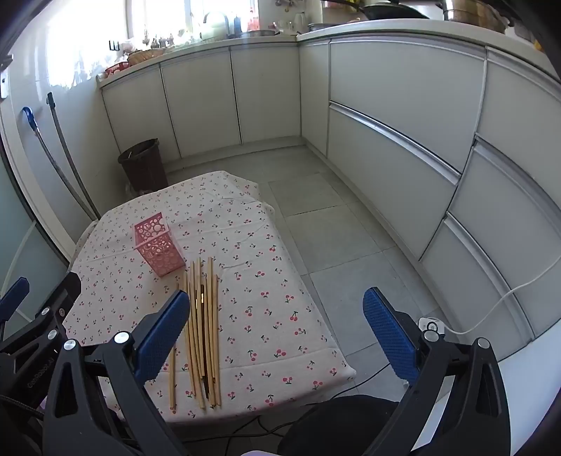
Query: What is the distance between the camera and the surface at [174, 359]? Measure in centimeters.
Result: The camera is 27.7 centimeters from the surface at [174, 359].
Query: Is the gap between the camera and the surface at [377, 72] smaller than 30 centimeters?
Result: No
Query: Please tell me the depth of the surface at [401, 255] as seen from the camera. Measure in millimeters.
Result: Roughly 709 millimeters from the viewpoint.
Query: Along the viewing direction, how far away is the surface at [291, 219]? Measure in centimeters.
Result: 88.5 centimeters.
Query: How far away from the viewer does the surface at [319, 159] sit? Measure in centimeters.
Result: Depth: 125.6 centimeters.
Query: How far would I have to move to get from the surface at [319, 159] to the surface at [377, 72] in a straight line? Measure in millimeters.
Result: 763 millimeters
